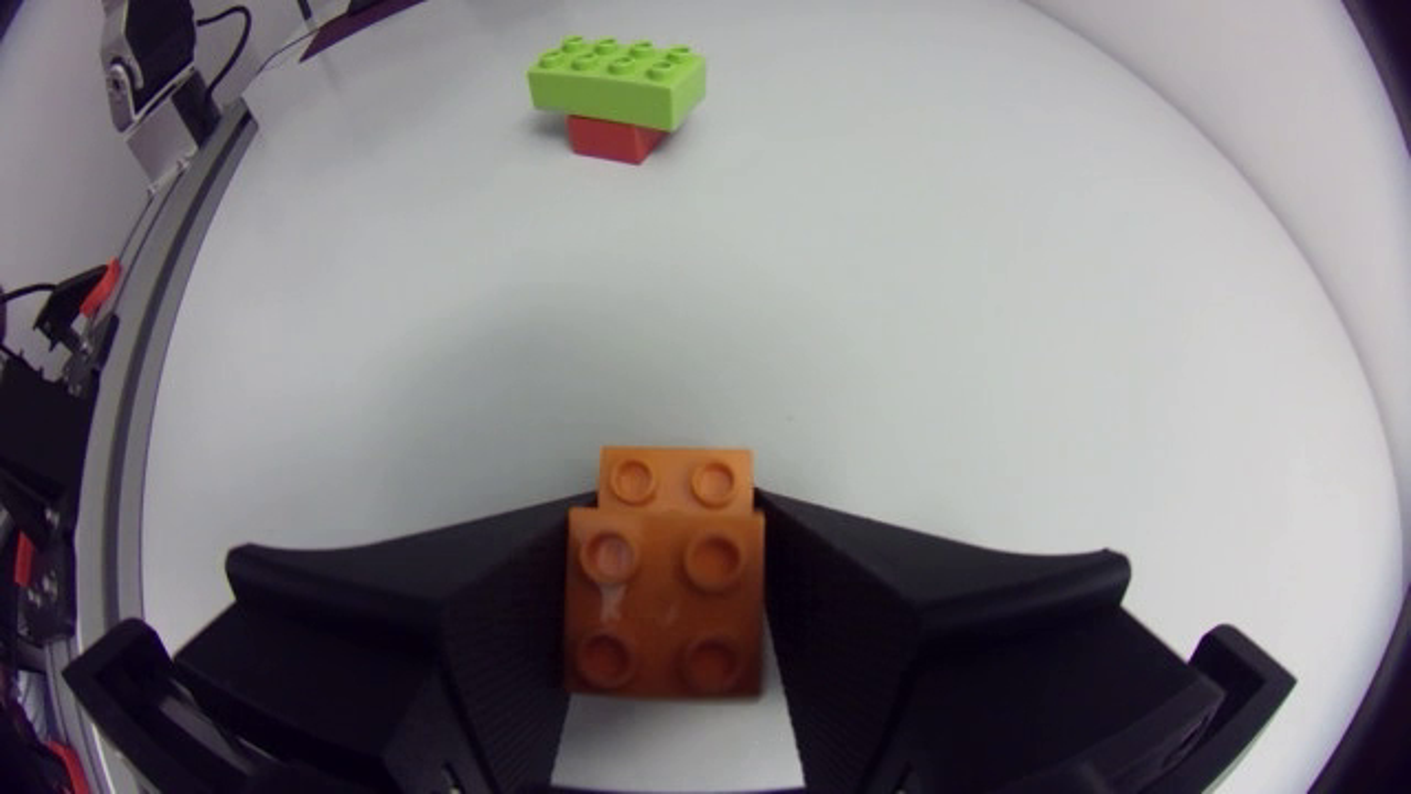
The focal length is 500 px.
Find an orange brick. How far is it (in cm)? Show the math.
Position in the image: (653, 477)
Endpoints: (601, 477), (751, 483)
Apparent size = √((751 - 601)² + (483 - 477)²) = 150 px
True size ≈ 2.7 cm
Depth = focal length × true size / apparent size = 500 × 2.7 / 150 = 9.0 cm
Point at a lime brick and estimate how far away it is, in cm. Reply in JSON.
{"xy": [633, 84], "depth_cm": 15.5}
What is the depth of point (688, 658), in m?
0.066
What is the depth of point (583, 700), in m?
0.096
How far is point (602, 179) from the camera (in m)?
0.184
